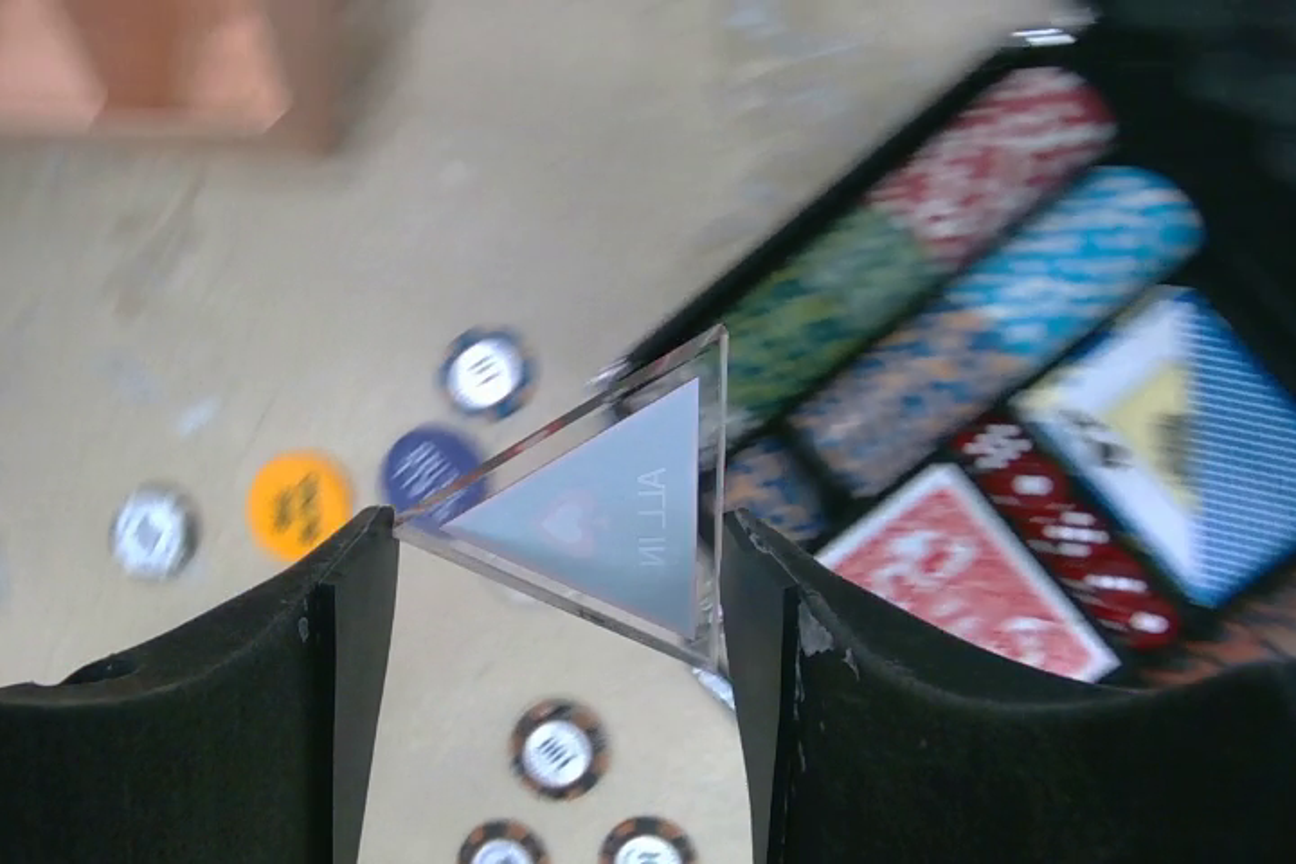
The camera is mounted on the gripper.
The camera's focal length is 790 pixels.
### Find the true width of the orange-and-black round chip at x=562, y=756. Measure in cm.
4 cm

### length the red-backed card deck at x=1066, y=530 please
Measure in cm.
10 cm

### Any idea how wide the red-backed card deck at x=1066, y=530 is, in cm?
3 cm

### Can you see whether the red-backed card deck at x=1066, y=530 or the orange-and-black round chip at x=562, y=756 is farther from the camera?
the orange-and-black round chip

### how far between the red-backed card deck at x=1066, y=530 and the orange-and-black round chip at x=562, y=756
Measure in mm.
209 mm

